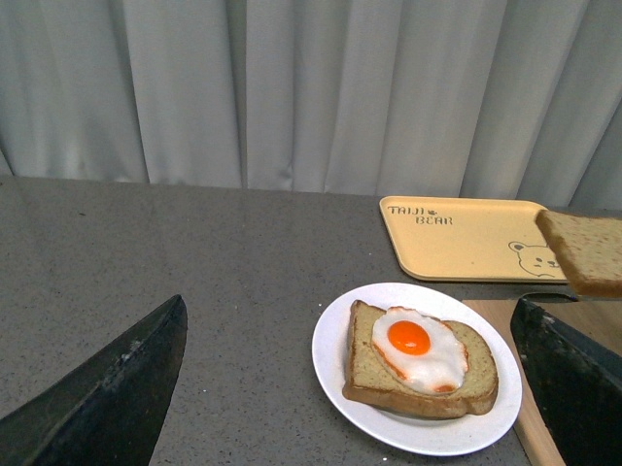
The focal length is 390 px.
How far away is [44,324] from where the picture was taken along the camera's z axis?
1.408 ft

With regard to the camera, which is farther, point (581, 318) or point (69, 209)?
point (69, 209)

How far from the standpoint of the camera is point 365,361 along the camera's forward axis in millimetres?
354

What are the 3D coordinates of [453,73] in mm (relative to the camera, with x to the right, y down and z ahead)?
(229, -265, 617)

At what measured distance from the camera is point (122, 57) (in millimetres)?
630

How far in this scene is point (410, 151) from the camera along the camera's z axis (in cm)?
69.6

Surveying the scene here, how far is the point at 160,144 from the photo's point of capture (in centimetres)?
70.2

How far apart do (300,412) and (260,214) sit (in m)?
0.378

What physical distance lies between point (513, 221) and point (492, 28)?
32.1cm

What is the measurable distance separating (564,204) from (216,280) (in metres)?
0.685

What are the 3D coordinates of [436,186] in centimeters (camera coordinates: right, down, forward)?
(23.9, -9.8, 73.2)

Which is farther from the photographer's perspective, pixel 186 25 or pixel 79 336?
pixel 186 25

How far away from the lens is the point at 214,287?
498mm

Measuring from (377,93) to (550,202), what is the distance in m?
0.421

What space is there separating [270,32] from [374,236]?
13.88 inches

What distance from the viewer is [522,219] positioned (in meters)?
0.696

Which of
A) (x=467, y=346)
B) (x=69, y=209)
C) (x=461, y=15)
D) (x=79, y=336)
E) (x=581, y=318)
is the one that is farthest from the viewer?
(x=69, y=209)

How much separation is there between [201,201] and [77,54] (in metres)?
0.299

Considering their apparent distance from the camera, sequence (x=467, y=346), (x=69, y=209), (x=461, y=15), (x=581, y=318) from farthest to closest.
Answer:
(x=69, y=209) > (x=461, y=15) > (x=581, y=318) > (x=467, y=346)

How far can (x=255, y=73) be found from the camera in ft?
2.025

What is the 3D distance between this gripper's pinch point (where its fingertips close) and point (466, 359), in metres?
0.286

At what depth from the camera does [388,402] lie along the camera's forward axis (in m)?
0.342

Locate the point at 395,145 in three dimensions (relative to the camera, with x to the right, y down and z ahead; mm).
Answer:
(151, -167, 691)

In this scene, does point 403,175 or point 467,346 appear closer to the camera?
point 467,346

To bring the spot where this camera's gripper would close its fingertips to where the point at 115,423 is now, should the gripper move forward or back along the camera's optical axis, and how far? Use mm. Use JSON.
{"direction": "back", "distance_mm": 32}

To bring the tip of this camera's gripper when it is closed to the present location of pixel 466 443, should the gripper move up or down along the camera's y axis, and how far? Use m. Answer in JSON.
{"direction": "down", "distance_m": 0.147}

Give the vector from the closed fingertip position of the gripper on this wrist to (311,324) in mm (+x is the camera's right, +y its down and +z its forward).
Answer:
(-8, 79, 351)
